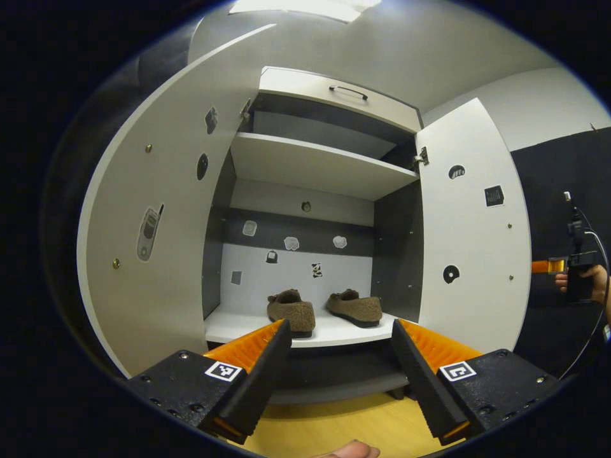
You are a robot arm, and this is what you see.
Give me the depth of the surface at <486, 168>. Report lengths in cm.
It's 23.7 centimeters away.
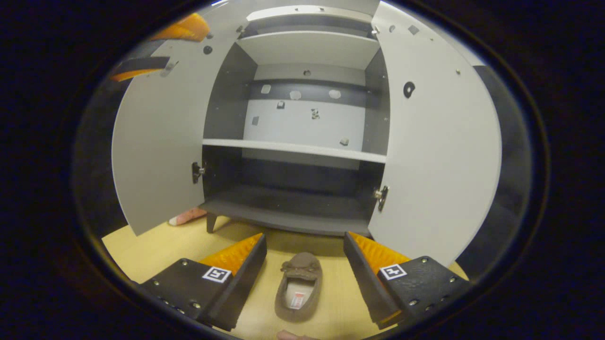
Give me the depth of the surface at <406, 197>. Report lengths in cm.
It's 20.3 centimeters away.
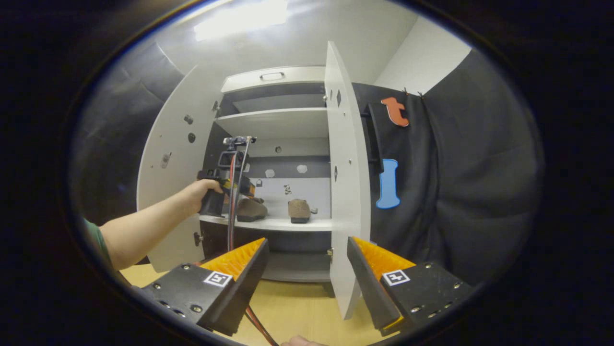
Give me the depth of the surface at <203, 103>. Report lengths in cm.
It's 40.9 centimeters away.
